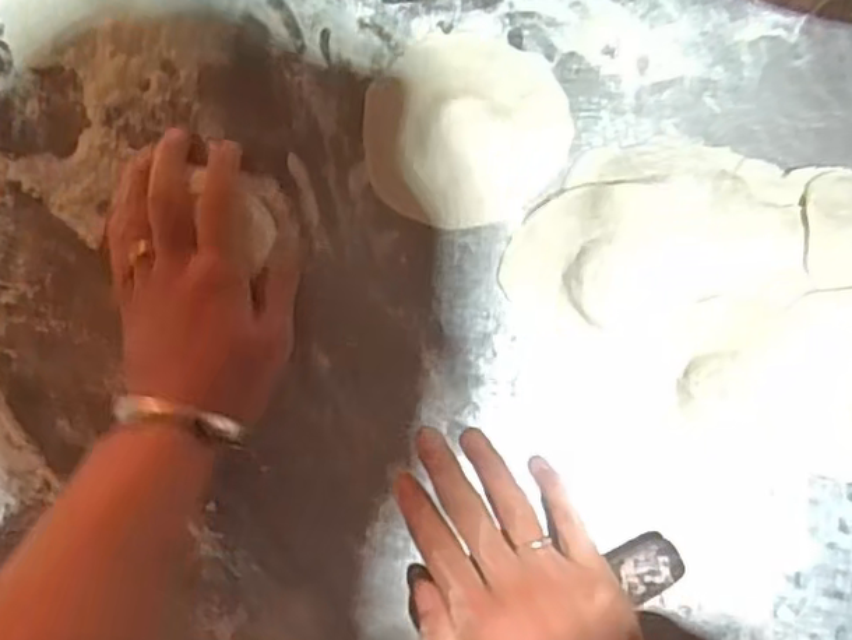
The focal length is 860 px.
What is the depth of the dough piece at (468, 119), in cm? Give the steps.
Endpoints: (362, 129), (575, 129)
True span ≈ 10.5 cm
Span in the image = 575 - 362 = 213 px
Depth = focal length · true span / span in the image = 860 · 10.5 / 213 = 42.4 cm
